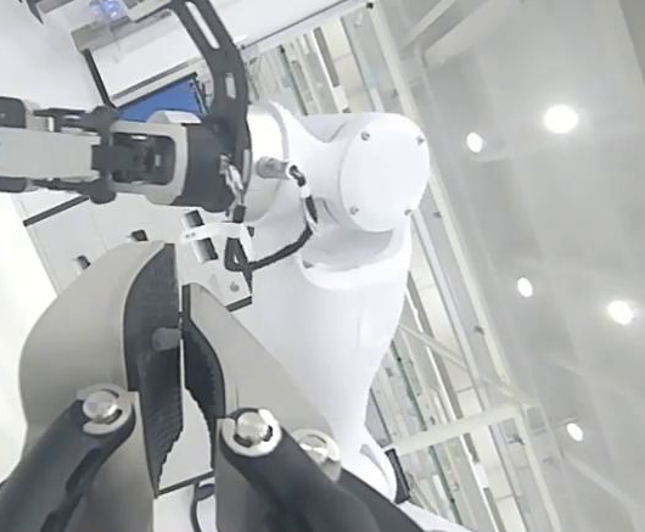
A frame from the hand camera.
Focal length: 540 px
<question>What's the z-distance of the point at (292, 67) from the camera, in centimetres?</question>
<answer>427.2 centimetres or so.</answer>
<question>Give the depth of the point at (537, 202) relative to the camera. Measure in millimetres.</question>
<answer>It's 4261 millimetres away.</answer>
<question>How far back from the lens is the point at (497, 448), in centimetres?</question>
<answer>Roughly 496.0 centimetres from the viewpoint.</answer>
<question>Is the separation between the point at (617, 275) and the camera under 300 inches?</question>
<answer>Yep</answer>
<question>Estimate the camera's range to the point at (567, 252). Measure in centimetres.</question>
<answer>It's about 426.6 centimetres away.</answer>
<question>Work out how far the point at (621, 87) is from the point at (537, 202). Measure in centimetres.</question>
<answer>Roughly 87.1 centimetres.</answer>
